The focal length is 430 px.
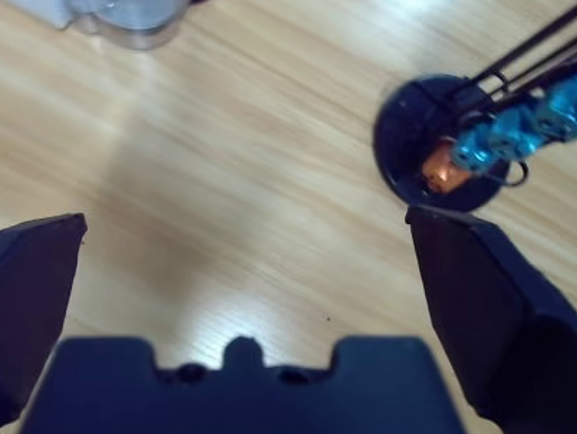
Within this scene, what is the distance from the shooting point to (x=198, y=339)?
0.28 metres

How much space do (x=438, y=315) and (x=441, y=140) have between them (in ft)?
0.72

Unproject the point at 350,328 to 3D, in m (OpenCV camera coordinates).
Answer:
(0.045, 0.080, 0.307)

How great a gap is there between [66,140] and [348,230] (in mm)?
207

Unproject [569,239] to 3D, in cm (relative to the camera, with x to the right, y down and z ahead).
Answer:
(22.3, 1.8, 36.1)

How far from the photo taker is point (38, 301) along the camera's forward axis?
93 mm

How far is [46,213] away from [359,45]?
0.26m

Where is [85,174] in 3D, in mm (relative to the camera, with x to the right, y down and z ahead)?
(-137, -29, 279)

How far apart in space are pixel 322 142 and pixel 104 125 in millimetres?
156

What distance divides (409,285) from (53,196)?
25.9 cm

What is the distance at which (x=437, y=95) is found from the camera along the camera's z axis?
34.0 cm

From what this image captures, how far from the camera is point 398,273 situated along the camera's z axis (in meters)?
0.32

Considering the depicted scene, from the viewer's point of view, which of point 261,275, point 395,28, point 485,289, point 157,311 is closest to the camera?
point 485,289

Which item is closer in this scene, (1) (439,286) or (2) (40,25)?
(1) (439,286)

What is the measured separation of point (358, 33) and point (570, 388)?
31.9 centimetres

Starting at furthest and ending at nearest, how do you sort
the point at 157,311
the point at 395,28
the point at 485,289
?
the point at 395,28, the point at 157,311, the point at 485,289

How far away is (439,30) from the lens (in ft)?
1.19

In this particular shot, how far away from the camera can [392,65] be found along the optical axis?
1.138 ft

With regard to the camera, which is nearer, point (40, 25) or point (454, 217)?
point (454, 217)

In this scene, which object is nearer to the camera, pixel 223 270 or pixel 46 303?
pixel 46 303

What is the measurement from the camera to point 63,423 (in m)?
0.05

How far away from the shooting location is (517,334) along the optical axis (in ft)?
0.26

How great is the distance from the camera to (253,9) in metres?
0.33
